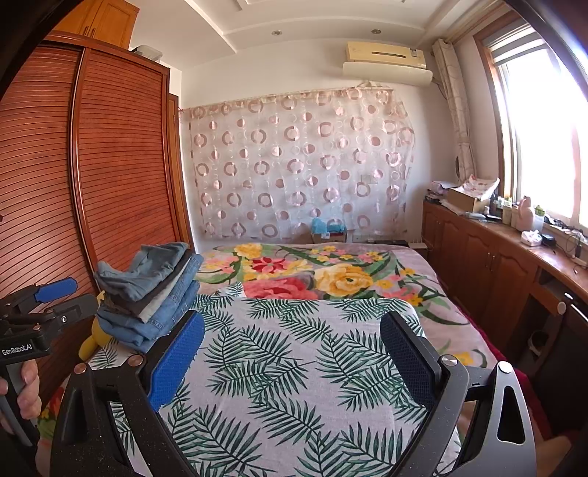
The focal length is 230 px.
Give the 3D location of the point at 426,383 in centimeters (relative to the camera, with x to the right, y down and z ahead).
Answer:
(5.3, 5.1, 7.1)

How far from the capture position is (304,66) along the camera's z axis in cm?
168.9

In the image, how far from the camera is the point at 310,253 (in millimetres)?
1553

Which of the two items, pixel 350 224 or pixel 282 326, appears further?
pixel 350 224

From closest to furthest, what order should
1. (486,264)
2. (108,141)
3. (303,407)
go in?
(303,407)
(108,141)
(486,264)

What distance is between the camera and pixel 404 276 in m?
1.188

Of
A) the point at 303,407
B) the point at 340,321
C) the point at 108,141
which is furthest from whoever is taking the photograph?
the point at 108,141

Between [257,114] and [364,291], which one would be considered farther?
[257,114]

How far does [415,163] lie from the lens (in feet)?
6.181

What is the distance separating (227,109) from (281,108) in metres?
0.535

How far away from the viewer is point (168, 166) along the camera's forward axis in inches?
49.12

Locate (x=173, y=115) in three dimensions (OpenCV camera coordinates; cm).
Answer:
(-115.6, -138.2, 182.5)

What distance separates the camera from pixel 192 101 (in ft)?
6.330

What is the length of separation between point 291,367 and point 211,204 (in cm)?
220.6

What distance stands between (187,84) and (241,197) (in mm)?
1470

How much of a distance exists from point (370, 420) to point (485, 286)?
4.614 feet

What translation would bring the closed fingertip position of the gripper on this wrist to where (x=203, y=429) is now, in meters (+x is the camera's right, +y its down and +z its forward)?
(-0.133, 0.231, 0.139)

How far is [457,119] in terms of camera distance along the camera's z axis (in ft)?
4.584

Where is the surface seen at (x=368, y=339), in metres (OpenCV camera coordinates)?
(0.162, 0.176, 0.449)

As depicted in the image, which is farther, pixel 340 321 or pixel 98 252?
pixel 98 252

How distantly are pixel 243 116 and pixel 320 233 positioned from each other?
1.346 metres

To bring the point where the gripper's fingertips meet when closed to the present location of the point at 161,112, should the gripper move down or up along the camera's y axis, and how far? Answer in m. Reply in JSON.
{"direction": "up", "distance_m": 0.912}

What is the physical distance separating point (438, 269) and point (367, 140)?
1.311 meters

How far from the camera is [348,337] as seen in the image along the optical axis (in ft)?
1.514

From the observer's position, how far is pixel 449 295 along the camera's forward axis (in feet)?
5.089

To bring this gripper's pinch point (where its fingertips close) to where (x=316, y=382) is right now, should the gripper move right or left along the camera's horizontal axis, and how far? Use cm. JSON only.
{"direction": "right", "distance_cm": 4.5}

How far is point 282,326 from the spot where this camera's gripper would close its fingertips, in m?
0.408
